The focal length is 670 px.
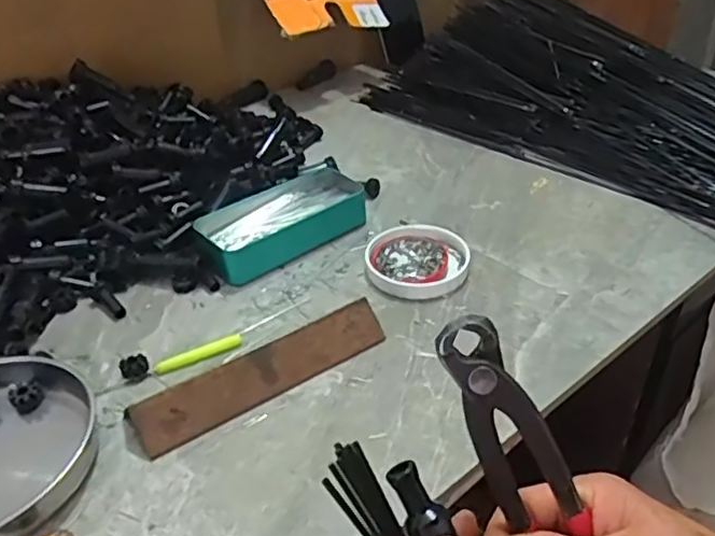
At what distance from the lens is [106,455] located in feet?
1.479

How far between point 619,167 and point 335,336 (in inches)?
15.84

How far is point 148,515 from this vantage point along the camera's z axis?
41.2cm

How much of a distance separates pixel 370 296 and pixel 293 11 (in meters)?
0.456

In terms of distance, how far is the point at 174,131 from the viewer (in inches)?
28.85

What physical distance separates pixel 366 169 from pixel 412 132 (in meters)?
0.114

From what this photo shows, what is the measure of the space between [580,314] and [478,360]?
286mm

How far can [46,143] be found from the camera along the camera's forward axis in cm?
66.6

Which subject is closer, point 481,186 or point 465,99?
point 481,186

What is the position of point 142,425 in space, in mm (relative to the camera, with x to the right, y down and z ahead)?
(-138, 102, 449)

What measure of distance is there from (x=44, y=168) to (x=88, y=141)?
0.047 metres

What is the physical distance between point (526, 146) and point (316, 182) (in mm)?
260

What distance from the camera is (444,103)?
85.5cm

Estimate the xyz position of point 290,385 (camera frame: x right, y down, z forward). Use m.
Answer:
(-0.047, 0.084, 0.485)

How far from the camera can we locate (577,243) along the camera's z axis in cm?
61.1

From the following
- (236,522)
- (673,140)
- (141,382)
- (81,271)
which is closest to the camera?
(236,522)

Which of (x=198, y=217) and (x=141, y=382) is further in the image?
(x=198, y=217)

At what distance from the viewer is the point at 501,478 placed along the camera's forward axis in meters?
0.299

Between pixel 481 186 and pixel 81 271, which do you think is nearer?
pixel 81 271

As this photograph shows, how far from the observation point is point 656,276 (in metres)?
0.574

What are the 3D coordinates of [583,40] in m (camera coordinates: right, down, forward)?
(0.294, -0.297, 0.847)

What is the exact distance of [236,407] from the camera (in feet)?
1.530

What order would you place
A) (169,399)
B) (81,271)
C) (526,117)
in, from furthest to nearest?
(526,117) > (81,271) > (169,399)
